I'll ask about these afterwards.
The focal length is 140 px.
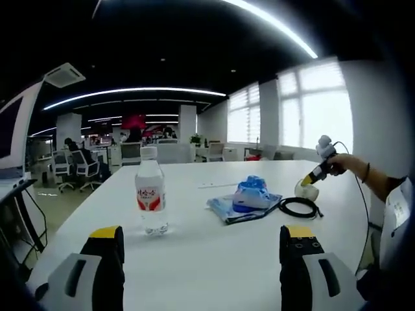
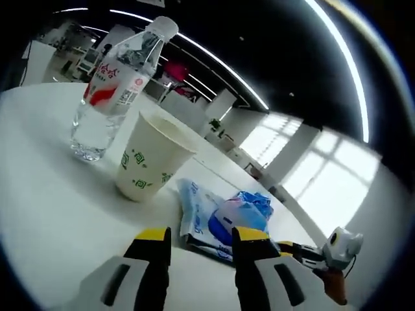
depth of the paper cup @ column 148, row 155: 0.108 m
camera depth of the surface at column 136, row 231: 0.109 m
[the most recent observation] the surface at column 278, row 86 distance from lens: 2.846 m
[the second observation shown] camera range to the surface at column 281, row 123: 3.581 m
